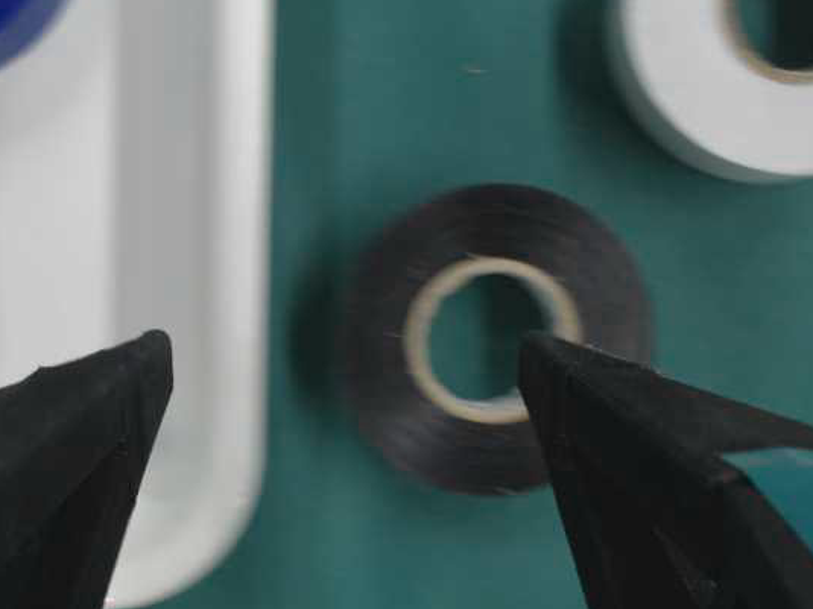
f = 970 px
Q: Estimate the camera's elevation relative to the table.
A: The camera is at 23 cm.
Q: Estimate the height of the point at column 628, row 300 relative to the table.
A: Its height is 2 cm.
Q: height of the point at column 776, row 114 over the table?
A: It's 2 cm up.
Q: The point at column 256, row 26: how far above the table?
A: Its height is 4 cm.
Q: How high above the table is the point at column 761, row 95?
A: It's 2 cm up.
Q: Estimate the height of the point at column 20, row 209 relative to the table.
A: Its height is 0 cm.
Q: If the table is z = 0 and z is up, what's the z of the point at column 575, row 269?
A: Its height is 2 cm.
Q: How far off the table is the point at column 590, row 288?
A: It's 2 cm up.
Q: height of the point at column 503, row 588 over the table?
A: It's 0 cm up.
